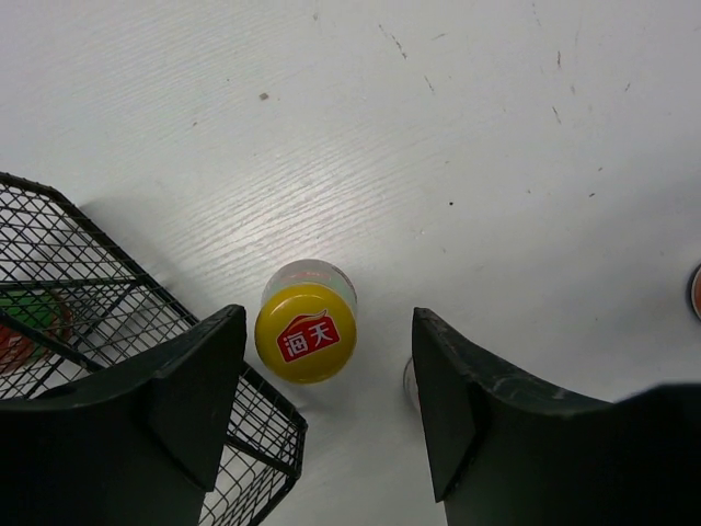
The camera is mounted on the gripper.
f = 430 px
Measured along the approach axis, the fingertips are short of the basket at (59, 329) by 5.4 cm.
Lining my fingers up with the basket takes a sideways move of 16.9 cm to the left.
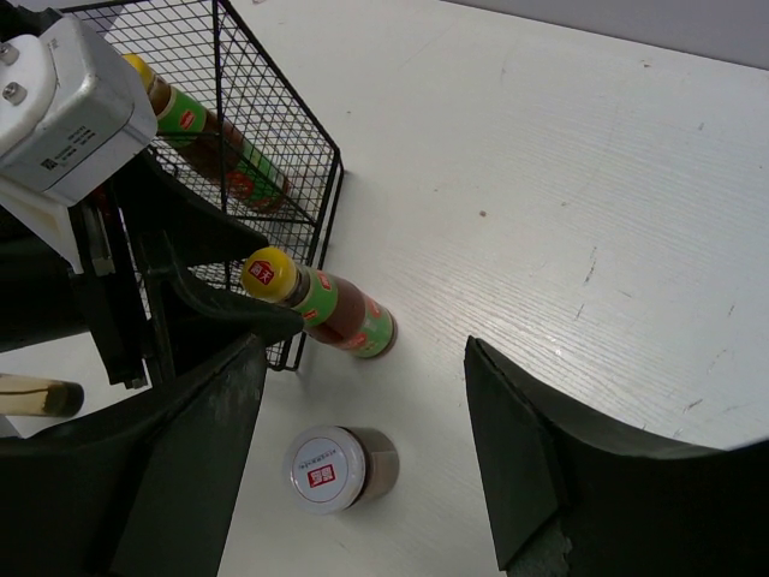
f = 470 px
Measured along the approach axis, the fingertips are short of the white-lidded jar by 3.3 cm.
Lining my fingers up with the white-lidded jar takes a sideways move of 2.7 cm to the left.
